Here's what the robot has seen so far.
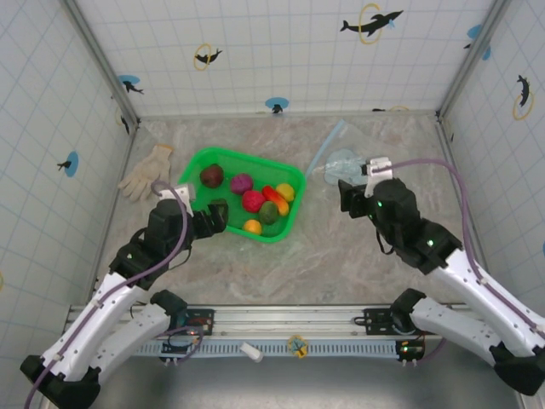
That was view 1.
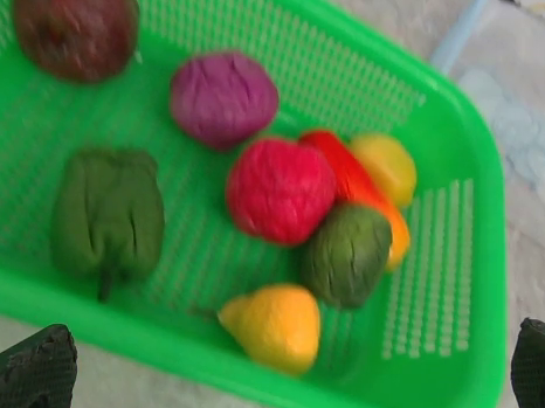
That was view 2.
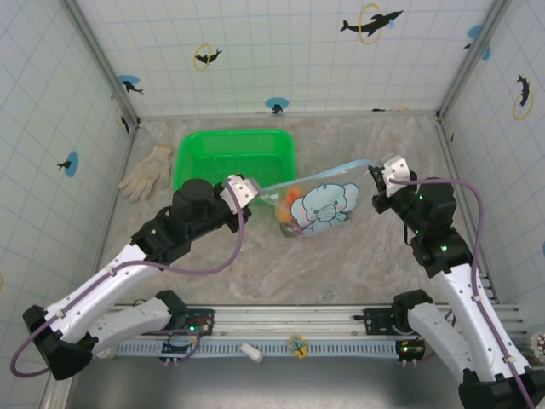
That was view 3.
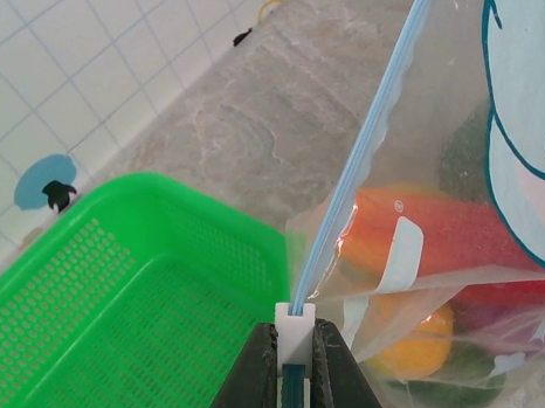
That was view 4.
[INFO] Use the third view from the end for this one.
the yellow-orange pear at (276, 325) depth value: 26.3 cm.
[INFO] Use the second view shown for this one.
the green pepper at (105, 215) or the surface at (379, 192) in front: The green pepper at (105, 215).
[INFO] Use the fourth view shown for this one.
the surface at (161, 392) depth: 40.6 cm.
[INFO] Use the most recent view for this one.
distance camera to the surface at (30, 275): 42.4 cm.
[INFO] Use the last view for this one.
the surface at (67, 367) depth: 45.3 cm.
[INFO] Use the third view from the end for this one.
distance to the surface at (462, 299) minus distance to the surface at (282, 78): -6.5 cm.
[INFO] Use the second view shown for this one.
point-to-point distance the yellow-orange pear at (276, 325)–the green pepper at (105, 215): 11.1 cm.
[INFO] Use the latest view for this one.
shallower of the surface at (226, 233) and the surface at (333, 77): The surface at (226, 233).
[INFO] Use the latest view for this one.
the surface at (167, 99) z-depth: 71.9 cm.
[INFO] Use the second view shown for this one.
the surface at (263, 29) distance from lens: 33.1 cm.
